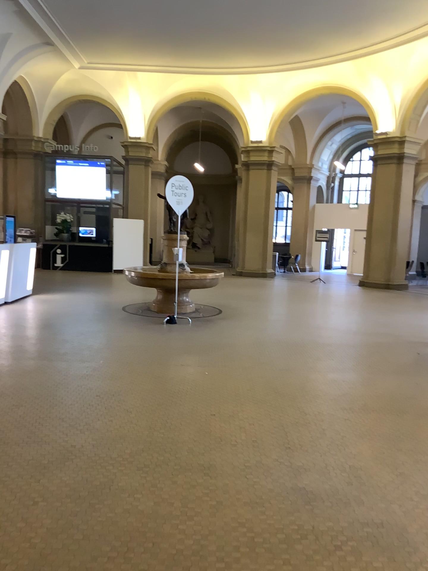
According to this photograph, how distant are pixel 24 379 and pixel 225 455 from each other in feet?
7.65

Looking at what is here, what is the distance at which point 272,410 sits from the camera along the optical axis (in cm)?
411

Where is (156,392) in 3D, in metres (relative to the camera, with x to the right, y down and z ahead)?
(-0.53, 1.06, 4.42)

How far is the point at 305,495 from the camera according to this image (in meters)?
2.81

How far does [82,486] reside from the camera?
9.16ft

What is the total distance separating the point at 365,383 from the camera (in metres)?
4.86

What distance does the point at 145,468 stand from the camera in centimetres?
303

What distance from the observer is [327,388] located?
4699 millimetres

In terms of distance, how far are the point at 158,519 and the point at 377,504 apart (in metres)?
1.27

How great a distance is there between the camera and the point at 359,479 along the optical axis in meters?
3.02

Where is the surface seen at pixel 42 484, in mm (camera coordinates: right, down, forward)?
(-1011, 1212, 2799)

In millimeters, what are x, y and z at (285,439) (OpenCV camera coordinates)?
(543, 1204, 3557)

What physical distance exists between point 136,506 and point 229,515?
1.70 ft

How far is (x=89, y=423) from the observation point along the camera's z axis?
3672 mm

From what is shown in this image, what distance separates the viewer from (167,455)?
127 inches
